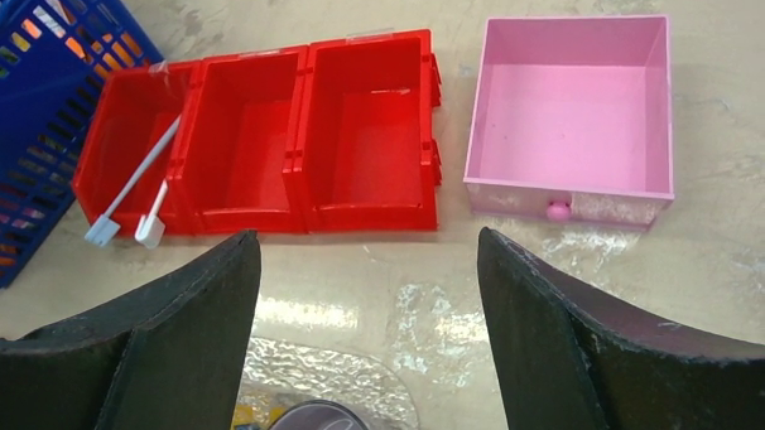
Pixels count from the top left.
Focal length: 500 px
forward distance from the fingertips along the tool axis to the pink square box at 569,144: 0.24 m.
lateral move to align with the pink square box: Right by 0.18 m.
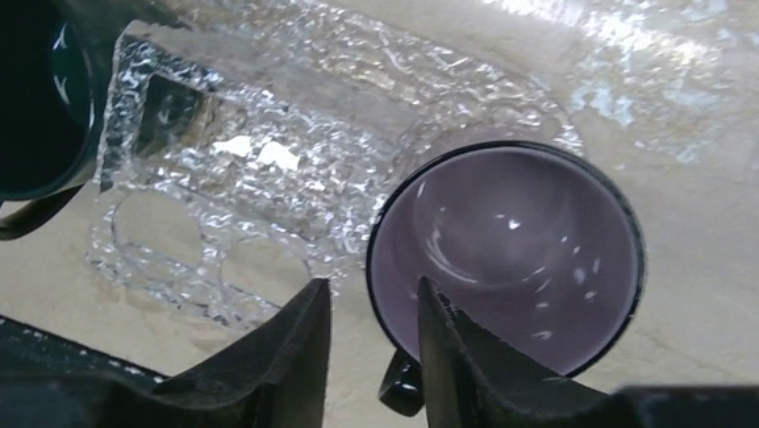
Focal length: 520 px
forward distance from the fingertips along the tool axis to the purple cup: 0.07 m.
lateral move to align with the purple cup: Right by 0.07 m.
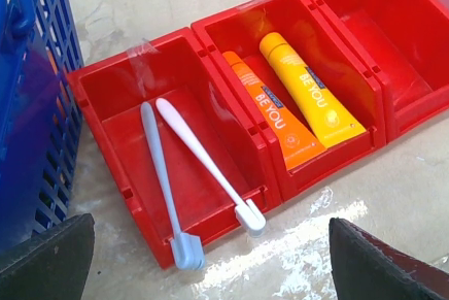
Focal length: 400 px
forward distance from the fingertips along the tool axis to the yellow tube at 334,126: 0.19 m.
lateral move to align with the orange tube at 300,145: Right by 0.07 m.
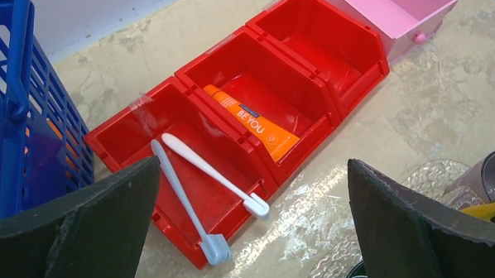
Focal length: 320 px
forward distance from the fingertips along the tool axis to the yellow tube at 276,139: 0.15 m.
